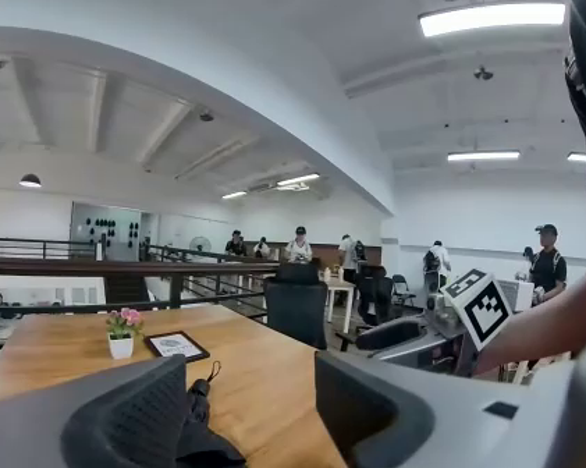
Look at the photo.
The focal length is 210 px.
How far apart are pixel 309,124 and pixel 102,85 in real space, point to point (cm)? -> Around 330.3 cm.
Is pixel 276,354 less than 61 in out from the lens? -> Yes
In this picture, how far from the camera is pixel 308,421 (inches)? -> It's roughly 13.9 in from the lens.
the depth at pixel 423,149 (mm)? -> Estimated at 3778 mm.
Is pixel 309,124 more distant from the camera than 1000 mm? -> Yes
